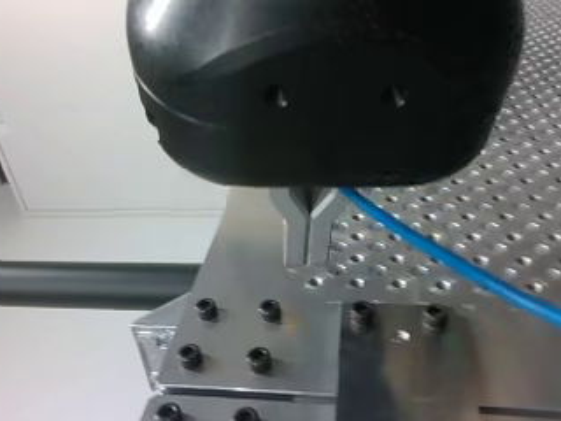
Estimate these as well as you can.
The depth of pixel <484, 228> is 0.29 meters.
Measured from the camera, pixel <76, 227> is 1.63 meters away.
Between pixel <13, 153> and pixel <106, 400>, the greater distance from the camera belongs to pixel <13, 153>.
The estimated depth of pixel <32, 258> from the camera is 1.50 meters.
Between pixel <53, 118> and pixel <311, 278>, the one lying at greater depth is pixel <53, 118>.
